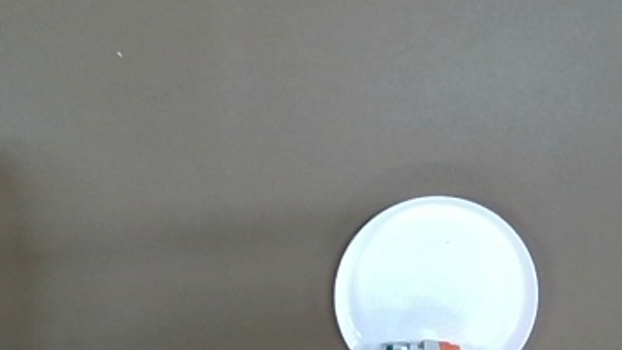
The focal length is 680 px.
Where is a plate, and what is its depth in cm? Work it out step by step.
Pixel: (435, 268)
Opposite edges: (334, 295), (537, 295)
Size in the image = 537 − 334 = 203 px
Physical size ≈ 18.5 cm
Depth = focal length × physical size ÷ size in the image = 680 × 18.5 ÷ 203 = 62.0 cm
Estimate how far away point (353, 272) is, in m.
0.624
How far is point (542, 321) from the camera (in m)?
0.635
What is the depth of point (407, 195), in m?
0.618
